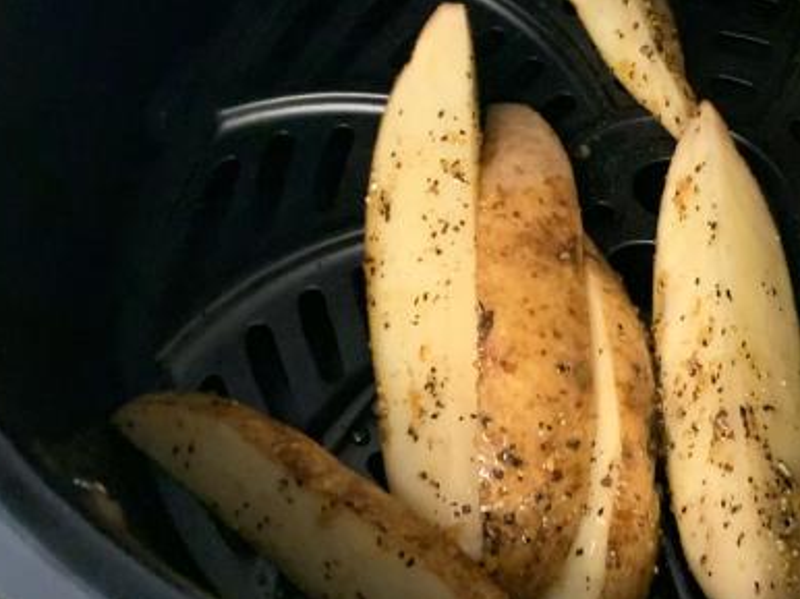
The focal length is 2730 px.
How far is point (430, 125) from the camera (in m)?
0.49
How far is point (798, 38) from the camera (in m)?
0.54
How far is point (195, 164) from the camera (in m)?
0.52
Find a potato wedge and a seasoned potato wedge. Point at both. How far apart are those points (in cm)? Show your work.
Potato wedge: at (427, 278), depth ≈ 46.9 cm
Seasoned potato wedge: at (730, 390), depth ≈ 45.9 cm
Difference across the image ≈ 5.5 cm
Depth difference = 46.9 - 45.9 = 1.0 cm
Total distance = √(difference across the image² + depth difference²) = √(5.5² + 1.0²) = 5.6 cm
